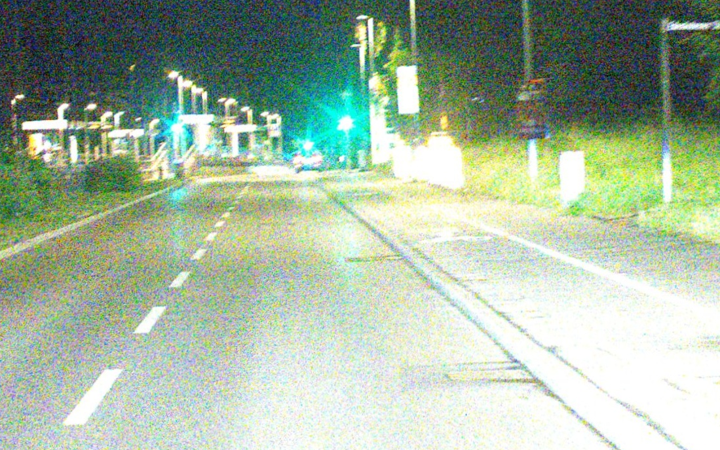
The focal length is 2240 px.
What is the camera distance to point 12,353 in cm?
1788

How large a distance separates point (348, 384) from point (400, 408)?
1.44m

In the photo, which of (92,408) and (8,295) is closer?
(92,408)

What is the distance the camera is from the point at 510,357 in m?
16.4

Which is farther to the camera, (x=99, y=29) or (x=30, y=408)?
(x=99, y=29)

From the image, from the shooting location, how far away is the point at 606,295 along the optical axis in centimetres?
2042

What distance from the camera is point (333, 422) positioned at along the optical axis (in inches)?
506

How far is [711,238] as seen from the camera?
91.5 ft

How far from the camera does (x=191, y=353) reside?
692 inches

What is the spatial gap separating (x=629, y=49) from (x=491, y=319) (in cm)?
5472

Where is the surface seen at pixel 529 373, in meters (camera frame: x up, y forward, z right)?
(-1.01, 15.32, 1.15)

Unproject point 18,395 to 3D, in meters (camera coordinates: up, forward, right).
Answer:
(-1.11, 14.89, -2.24)

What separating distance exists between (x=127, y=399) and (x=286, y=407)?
1.26 m

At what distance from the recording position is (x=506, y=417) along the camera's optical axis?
1278 cm

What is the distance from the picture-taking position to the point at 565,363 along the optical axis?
49.0 feet

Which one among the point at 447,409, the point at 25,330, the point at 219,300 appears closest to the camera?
the point at 447,409

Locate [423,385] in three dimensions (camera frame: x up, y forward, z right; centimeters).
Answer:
(-104, 1470, 42)

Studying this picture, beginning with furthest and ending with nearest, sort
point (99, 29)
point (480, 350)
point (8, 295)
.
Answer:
point (99, 29), point (8, 295), point (480, 350)

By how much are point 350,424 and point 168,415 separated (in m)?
1.30

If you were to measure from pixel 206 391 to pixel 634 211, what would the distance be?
2252cm

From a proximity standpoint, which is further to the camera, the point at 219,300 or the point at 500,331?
the point at 219,300

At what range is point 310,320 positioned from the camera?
2037 centimetres

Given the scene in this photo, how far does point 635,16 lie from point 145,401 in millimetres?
62725
